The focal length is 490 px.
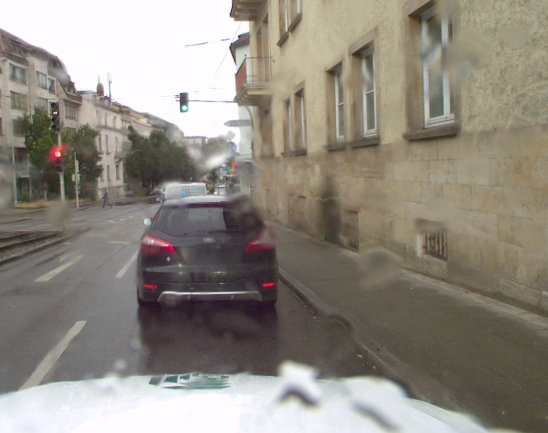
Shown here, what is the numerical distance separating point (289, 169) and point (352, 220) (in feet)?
19.5

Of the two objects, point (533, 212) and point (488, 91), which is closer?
point (533, 212)

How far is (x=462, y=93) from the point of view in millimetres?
6511

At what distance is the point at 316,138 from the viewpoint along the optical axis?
1317cm

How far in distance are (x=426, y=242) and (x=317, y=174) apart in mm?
5718

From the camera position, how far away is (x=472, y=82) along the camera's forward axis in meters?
6.30

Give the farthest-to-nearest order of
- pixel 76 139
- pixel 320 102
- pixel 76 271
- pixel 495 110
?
pixel 76 139 → pixel 320 102 → pixel 76 271 → pixel 495 110

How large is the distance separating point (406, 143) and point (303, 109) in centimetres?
728

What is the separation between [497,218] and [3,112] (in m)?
55.7

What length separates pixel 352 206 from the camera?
10.7m

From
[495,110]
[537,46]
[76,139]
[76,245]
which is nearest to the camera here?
[537,46]

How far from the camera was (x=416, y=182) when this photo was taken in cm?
788

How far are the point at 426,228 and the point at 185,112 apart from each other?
18368mm

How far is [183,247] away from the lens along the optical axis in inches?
218

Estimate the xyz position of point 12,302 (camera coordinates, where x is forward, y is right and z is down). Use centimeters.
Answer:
(643, -371, 122)

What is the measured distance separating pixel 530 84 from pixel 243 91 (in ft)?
49.3

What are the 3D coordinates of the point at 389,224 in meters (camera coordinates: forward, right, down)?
(8.97, 1.87, 0.10)

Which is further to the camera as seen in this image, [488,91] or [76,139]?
[76,139]

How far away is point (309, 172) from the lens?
1415cm

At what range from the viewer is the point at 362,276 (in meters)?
7.84

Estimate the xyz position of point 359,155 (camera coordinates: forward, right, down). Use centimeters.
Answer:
(1009, 158, -121)

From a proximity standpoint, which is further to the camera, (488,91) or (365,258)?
(365,258)

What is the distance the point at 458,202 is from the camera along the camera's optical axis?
6.82 m
